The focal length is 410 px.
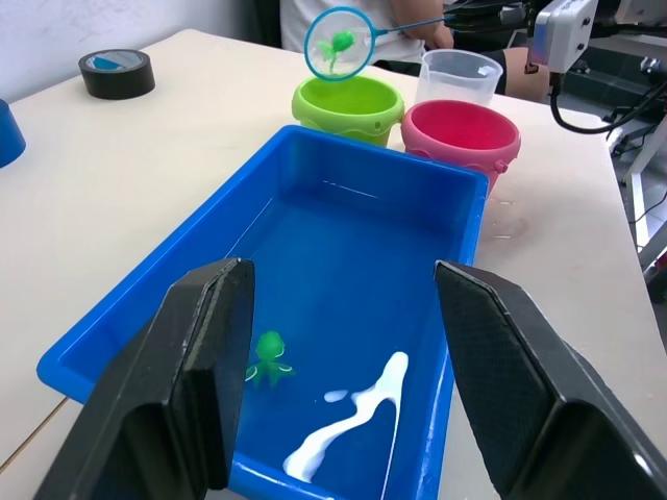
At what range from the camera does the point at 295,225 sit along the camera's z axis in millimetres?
364

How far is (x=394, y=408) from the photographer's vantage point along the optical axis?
0.236 m

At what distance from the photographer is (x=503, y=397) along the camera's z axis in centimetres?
6.7

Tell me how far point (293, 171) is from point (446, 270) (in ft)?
1.021

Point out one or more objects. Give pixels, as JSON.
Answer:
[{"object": "tub", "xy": [355, 313]}]

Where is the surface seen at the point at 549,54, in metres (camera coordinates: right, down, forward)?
(0.158, -0.144, 0.294)

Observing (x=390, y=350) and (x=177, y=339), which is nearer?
(x=177, y=339)

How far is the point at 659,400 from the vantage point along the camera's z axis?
0.895 feet

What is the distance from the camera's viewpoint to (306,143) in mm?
367

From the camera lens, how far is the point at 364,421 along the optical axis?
0.758 feet

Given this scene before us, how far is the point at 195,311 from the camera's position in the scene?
67mm

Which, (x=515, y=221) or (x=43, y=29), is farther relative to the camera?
(x=43, y=29)

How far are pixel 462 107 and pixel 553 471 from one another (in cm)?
39.1

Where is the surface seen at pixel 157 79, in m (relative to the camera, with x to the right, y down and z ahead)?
(-0.271, -0.267, 0.629)

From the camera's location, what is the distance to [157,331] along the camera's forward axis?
0.063m

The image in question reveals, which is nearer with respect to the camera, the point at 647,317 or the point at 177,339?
the point at 177,339

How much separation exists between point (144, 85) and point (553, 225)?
55.6 centimetres
